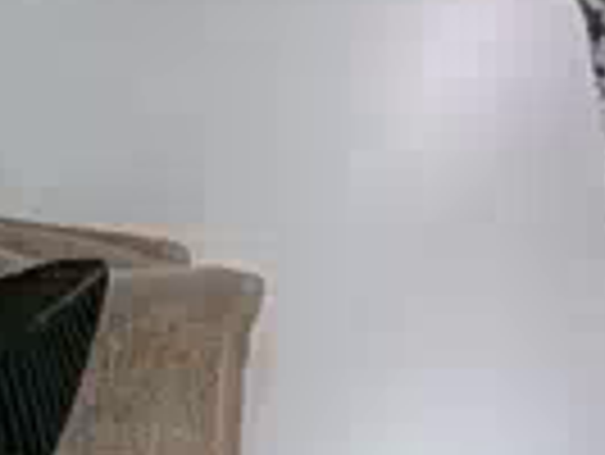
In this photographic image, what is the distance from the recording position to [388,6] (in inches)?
21.07

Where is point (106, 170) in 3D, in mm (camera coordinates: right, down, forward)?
(-66, -21, 357)

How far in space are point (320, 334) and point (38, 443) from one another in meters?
0.191

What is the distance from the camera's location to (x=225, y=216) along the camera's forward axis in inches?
14.74

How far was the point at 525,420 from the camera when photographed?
15.62 inches

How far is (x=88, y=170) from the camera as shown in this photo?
353 millimetres

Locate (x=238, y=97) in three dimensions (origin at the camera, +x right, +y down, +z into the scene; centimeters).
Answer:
(-2.6, -5.5, 42.0)

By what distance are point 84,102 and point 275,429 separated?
5.37 inches

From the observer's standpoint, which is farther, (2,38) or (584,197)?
(584,197)

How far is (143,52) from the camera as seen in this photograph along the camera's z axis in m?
0.403

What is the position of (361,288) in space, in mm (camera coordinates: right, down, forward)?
(24, 23, 391)

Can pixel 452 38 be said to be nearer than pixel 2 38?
No

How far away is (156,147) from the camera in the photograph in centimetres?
37.6

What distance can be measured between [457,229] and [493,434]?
101 mm

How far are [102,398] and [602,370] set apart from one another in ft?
0.826

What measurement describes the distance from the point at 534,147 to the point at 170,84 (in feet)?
0.737

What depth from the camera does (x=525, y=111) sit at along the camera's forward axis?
0.552 meters

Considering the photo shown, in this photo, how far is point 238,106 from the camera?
415 mm

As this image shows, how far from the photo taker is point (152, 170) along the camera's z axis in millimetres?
368

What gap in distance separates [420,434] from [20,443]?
0.210 m
